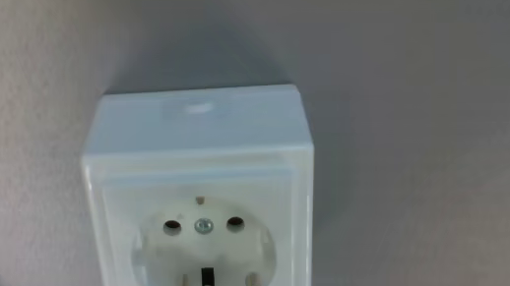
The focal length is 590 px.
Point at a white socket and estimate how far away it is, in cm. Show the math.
Location: (195, 160)
Edge pixels: (91, 215), (312, 204)
Size in the image = √((312 - 91)² + (215 - 204)²) = 221 px
Real size ≈ 5.9 cm
Distance = focal length · real size / size in the image = 590 · 5.9 / 221 = 15.8 cm
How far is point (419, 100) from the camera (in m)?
0.193
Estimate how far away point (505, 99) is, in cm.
19.2
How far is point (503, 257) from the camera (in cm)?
22.3
